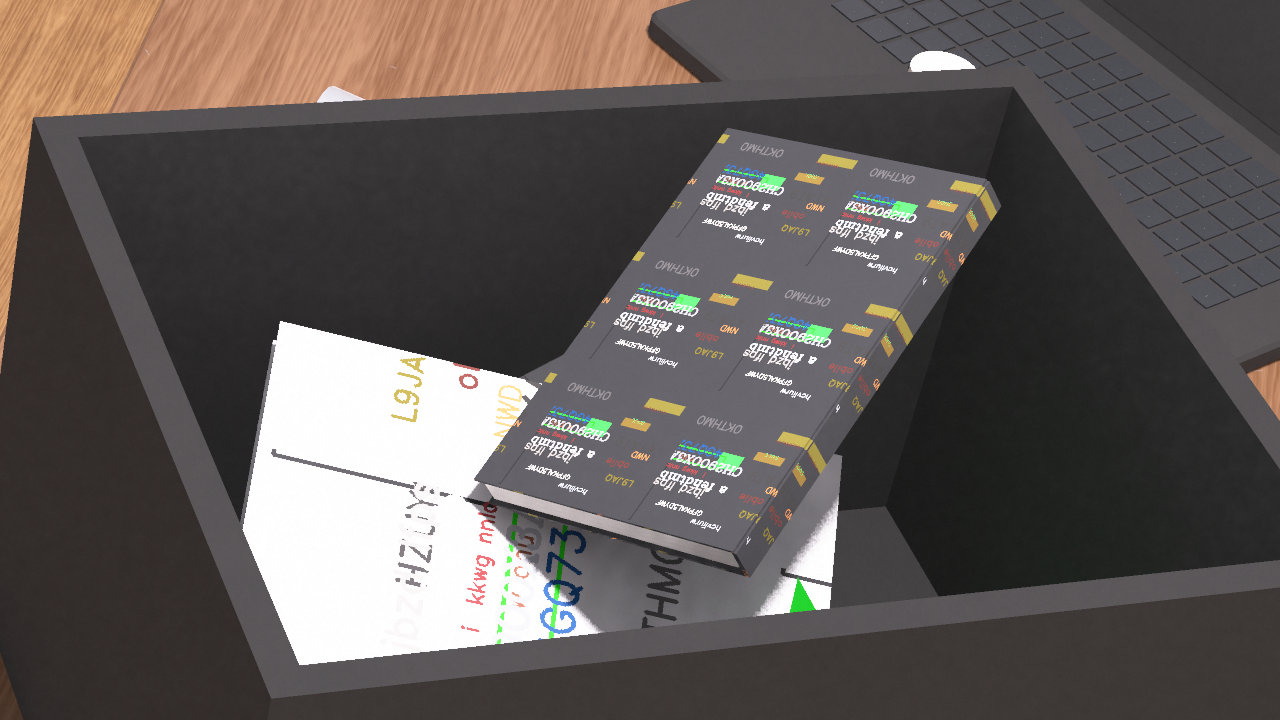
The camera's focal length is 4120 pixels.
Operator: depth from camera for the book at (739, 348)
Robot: 146 cm
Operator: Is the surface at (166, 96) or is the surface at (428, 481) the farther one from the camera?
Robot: the surface at (166, 96)
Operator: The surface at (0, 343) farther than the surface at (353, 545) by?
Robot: 26 cm
